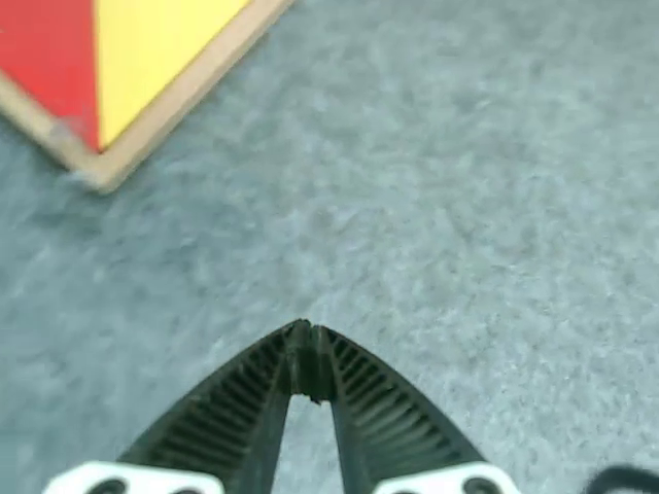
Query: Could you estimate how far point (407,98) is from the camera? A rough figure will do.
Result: Depth: 21 centimetres.
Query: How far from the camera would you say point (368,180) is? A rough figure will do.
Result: About 20 centimetres.
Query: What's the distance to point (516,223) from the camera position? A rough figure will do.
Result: The camera is 21 centimetres from point (516,223).
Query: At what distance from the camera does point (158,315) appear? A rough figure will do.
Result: Roughly 19 centimetres.
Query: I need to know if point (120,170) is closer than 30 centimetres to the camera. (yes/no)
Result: Yes.
